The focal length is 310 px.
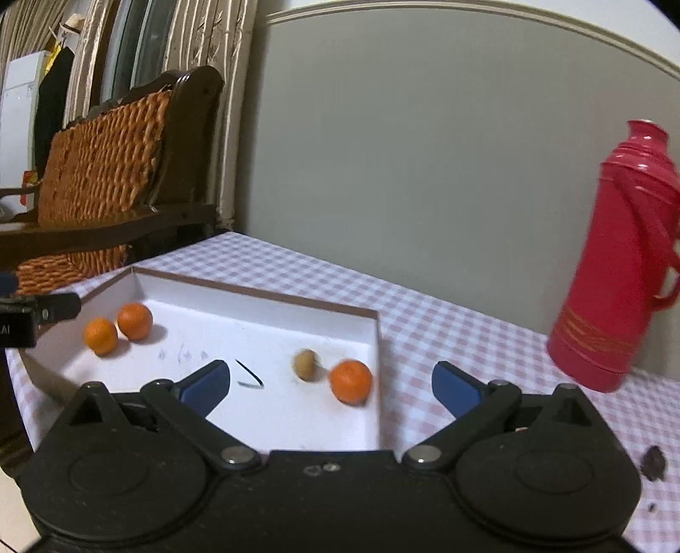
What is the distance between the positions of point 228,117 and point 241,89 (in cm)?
7.4

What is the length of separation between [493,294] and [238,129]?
25.20 inches

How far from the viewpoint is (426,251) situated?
549mm

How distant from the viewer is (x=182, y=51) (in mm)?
599

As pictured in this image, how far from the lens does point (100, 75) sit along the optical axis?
1179mm

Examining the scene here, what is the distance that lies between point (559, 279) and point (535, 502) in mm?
527

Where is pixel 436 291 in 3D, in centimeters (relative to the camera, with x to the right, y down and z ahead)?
(18.9, 0.6, 55.9)

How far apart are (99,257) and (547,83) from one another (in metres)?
1.06

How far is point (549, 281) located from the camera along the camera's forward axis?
0.44m

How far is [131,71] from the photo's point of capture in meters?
1.26

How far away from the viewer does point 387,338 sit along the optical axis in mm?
390

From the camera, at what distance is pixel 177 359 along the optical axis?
0.949 ft

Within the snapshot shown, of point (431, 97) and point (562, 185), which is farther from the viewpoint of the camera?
point (431, 97)

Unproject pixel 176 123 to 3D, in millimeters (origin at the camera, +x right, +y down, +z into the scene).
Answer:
(-340, -359, 563)

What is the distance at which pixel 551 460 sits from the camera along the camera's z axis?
45mm

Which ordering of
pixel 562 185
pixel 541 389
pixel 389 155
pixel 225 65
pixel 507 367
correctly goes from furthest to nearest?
pixel 225 65 > pixel 389 155 > pixel 562 185 > pixel 507 367 > pixel 541 389

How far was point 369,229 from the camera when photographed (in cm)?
59.3

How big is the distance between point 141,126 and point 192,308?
1.801 ft

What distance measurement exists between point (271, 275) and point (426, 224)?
0.28 metres

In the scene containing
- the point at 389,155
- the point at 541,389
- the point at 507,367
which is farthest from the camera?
the point at 389,155

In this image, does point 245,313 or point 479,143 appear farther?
point 479,143

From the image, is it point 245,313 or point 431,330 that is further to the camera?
point 431,330

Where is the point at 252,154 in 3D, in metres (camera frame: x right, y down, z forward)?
(-0.188, -0.316, 0.687)
